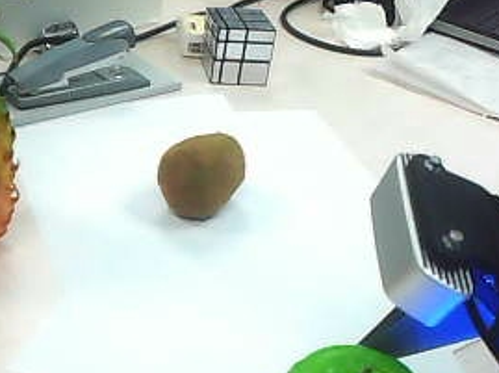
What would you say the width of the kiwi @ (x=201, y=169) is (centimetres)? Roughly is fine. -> ~7 centimetres
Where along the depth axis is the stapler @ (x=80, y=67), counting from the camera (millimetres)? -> ~737 millimetres
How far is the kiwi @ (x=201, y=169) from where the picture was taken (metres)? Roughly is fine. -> ~0.59 metres
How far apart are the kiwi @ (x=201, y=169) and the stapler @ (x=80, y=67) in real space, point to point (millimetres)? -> ~210 millimetres
